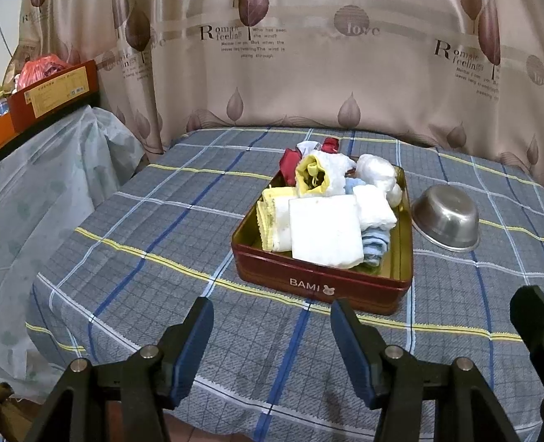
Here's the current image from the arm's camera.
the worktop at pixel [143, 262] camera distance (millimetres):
285
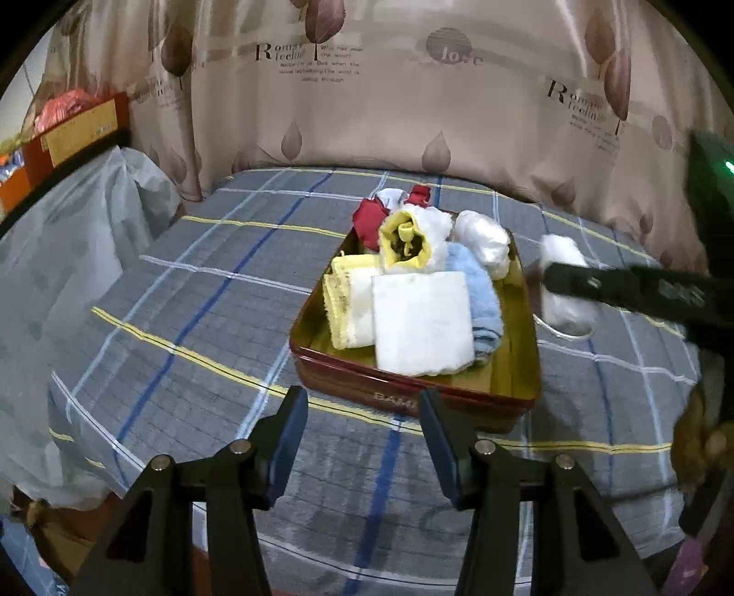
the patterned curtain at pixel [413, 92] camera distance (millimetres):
374
